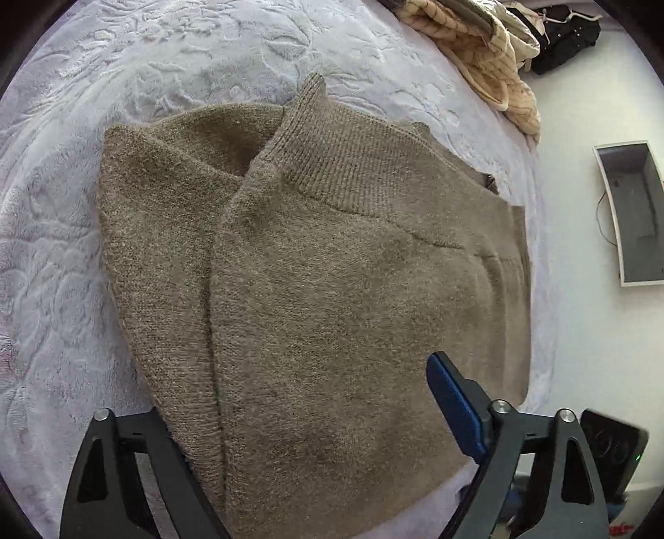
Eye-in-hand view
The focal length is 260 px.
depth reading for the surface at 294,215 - 11 centimeters
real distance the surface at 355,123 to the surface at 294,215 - 8 centimeters
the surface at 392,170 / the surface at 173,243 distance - 13 centimeters
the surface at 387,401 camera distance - 13 centimeters
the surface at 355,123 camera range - 14 centimeters
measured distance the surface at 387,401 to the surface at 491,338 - 14 centimeters
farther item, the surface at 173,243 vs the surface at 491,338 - the surface at 491,338
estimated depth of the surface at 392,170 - 15 centimeters
